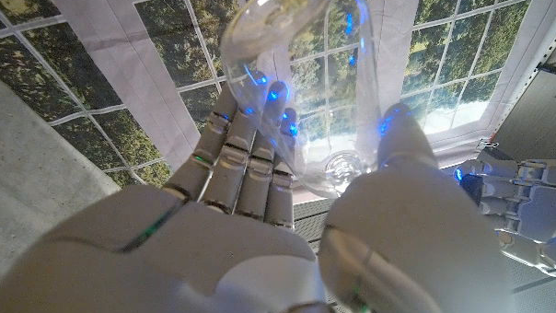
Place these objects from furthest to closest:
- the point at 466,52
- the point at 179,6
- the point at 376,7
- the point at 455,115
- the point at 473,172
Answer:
the point at 455,115, the point at 466,52, the point at 376,7, the point at 179,6, the point at 473,172

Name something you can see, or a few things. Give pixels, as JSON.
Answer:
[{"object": "clear plastic bottle", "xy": [305, 76]}]

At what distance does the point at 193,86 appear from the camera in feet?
1.981

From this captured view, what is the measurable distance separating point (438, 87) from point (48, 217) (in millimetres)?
1257

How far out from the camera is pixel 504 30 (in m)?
0.661

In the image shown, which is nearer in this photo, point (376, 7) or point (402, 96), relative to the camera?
point (376, 7)

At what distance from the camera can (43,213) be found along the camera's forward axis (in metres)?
0.547

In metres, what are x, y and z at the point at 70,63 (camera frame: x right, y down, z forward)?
(-0.511, -0.209, 0.528)

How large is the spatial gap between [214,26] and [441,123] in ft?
2.925

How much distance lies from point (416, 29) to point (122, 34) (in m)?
0.786

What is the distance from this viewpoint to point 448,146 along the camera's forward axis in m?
0.910

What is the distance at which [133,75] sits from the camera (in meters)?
0.562

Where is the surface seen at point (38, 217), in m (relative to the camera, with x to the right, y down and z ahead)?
(-0.611, 0.145, 0.530)

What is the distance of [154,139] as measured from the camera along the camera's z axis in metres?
0.679

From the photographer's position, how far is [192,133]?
689 millimetres

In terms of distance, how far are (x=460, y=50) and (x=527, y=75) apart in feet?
1.059

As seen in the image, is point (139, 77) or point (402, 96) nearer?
point (139, 77)

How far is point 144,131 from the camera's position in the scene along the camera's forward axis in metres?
0.657
